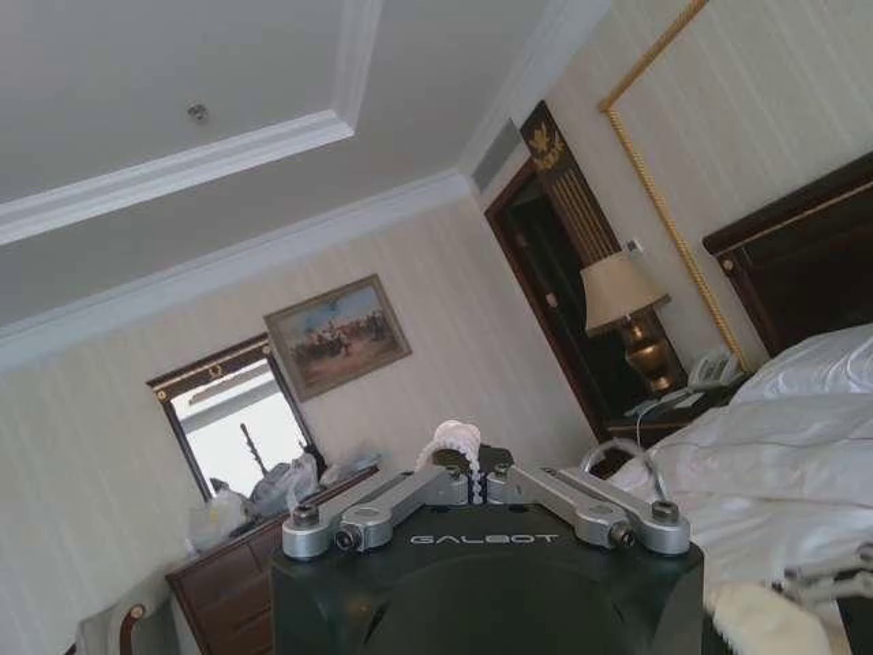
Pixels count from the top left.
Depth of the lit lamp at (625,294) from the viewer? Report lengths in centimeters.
257.0
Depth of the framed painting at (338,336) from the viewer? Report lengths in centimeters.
361.6
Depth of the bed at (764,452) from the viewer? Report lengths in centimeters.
128.2
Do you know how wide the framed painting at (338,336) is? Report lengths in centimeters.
82.2
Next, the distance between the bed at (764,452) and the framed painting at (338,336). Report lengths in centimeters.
276.3
